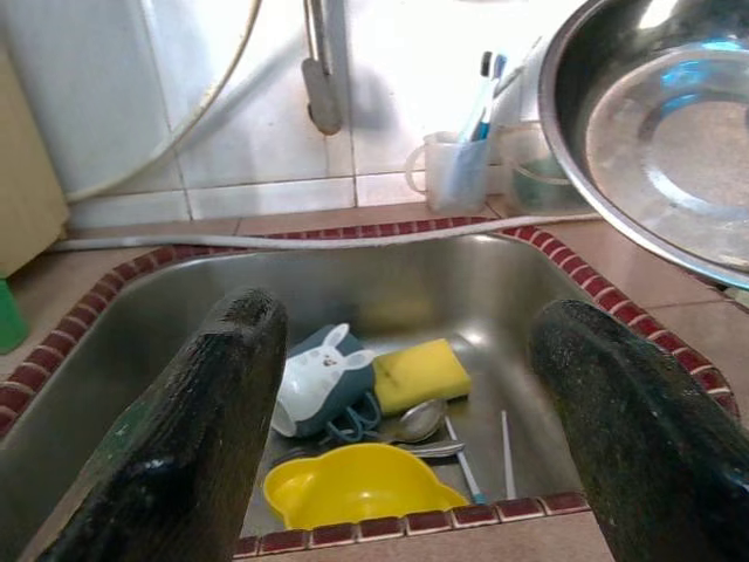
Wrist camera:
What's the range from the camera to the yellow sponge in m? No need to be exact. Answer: It's about 0.49 metres away.
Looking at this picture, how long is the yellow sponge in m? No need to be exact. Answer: I'd say 0.10 metres.
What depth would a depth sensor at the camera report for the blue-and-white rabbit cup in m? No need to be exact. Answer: 0.43 metres.
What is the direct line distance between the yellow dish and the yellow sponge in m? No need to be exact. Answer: Looks like 0.16 metres.
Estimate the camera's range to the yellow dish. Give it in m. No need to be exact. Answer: I'd say 0.36 metres.
